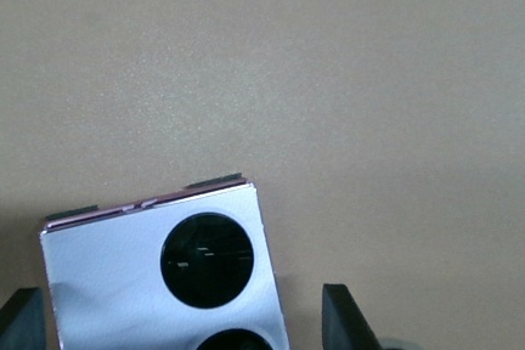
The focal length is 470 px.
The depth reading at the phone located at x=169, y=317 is 6.0 inches.
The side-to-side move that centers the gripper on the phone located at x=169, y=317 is 0.2 inches left.
